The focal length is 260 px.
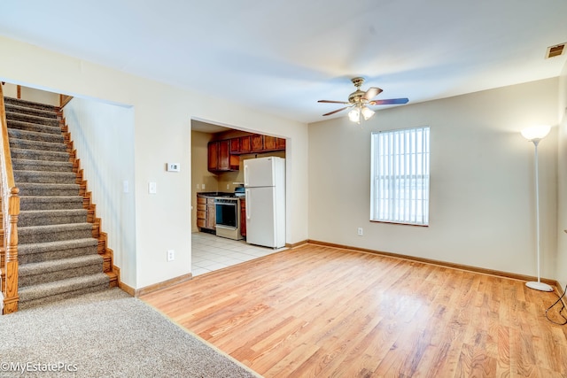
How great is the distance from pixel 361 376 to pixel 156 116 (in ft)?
10.1

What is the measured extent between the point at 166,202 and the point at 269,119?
2195mm

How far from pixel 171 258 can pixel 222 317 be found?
1136 millimetres

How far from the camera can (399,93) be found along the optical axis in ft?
11.5

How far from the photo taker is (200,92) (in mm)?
3393

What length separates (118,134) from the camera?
3.07 metres

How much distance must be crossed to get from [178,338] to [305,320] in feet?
3.42

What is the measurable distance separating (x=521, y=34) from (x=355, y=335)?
2.76 meters

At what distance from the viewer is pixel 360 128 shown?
4531mm

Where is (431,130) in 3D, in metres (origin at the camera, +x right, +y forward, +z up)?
(2.14, 3.83, 0.85)

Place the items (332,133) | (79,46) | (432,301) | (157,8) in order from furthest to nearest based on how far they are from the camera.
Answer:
(332,133), (432,301), (79,46), (157,8)

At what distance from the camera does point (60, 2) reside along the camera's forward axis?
5.64 feet

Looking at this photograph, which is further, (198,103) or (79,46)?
(198,103)

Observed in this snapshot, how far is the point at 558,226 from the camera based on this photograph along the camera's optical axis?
9.75ft

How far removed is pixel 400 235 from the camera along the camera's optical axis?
416 cm

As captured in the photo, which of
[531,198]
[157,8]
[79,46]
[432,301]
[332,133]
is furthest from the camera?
[332,133]

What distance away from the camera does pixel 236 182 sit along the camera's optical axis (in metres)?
6.83

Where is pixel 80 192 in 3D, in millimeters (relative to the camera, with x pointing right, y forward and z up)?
(-3094, 4023, -54)

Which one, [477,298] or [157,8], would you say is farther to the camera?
[477,298]

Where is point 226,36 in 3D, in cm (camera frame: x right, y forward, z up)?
(-46, 213, 123)

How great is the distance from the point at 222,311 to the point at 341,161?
128 inches

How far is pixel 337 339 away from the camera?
203 cm

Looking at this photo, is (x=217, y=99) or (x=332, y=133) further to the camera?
(x=332, y=133)
